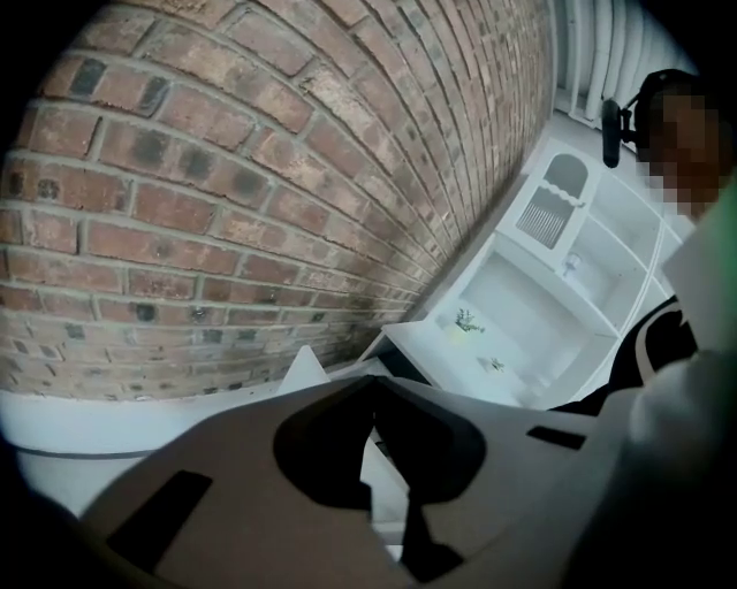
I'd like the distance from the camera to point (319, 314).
About 18.7 in.
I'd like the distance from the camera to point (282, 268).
About 12.1 in.
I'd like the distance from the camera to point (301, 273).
About 13.5 in.
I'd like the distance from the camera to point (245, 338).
About 13.7 in.
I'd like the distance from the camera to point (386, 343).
About 22.7 in.
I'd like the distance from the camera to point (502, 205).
About 32.3 in.
